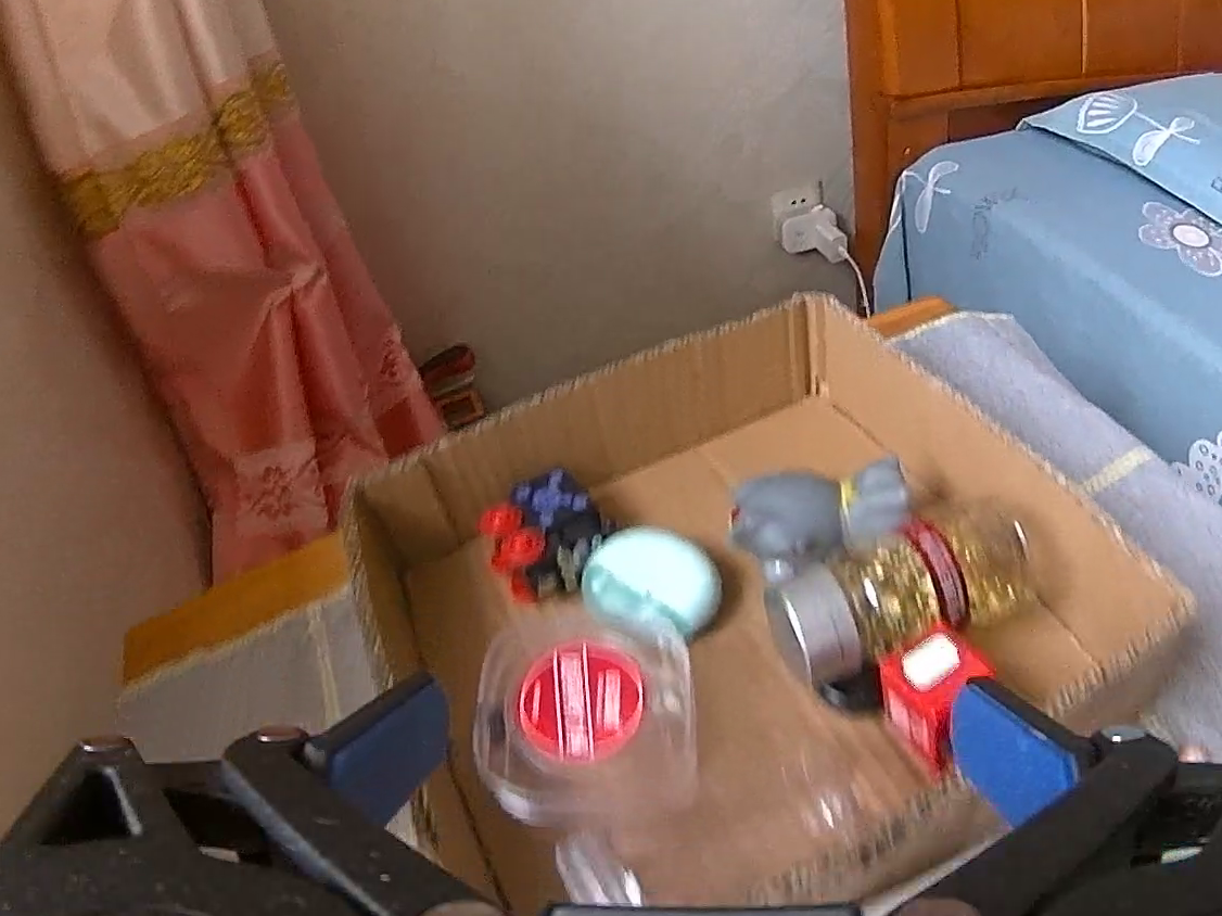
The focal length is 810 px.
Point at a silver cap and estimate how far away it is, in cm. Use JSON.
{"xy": [815, 634], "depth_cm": 25.7}
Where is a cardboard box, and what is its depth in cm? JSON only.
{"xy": [785, 389], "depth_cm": 42.5}
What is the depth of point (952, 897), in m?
0.062
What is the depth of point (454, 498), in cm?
36.5
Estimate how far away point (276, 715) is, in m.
0.331
